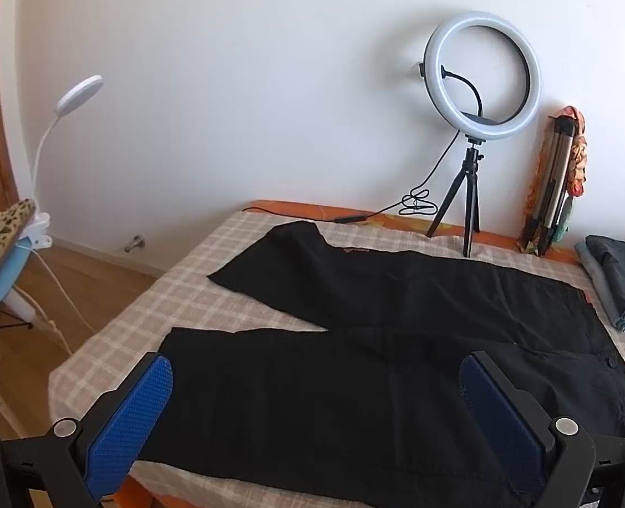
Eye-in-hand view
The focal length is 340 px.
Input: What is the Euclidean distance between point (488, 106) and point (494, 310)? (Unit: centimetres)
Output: 40.4 cm.
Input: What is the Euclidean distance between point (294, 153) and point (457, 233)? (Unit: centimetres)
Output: 40.6 cm.
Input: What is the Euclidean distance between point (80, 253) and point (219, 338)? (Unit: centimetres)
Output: 120.9 cm.
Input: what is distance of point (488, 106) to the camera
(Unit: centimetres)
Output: 57.0 cm.
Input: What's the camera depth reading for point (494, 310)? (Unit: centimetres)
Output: 45.5 cm.
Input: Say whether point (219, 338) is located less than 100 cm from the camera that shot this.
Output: Yes.
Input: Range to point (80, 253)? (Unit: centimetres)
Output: 122.2 cm.
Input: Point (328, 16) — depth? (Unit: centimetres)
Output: 58.4 cm.
